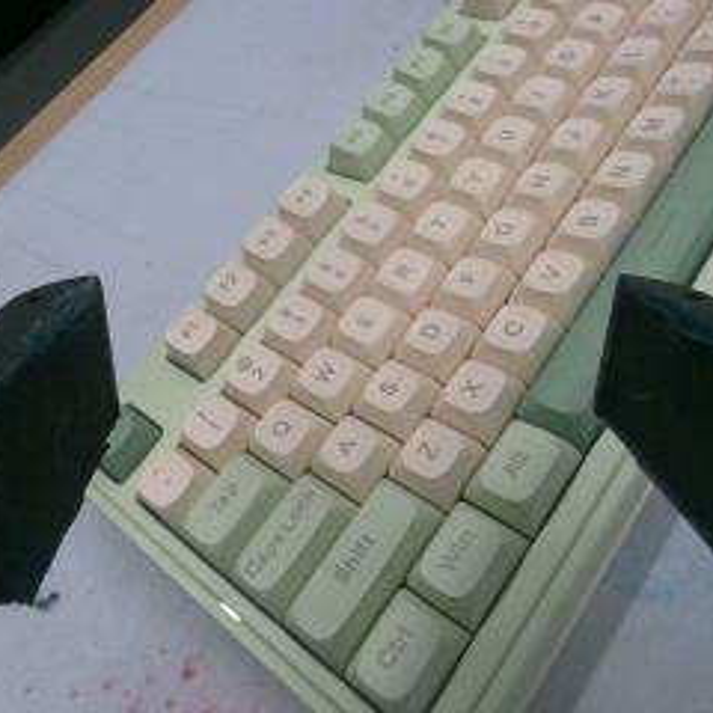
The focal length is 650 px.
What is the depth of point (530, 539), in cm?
14.1
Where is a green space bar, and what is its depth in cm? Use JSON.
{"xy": [672, 242], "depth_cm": 15.8}
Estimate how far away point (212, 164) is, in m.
0.314
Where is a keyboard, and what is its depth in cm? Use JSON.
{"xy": [369, 476], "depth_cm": 15.6}
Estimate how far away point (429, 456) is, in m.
0.150
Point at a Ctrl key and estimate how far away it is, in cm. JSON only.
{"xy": [414, 646], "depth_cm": 13.0}
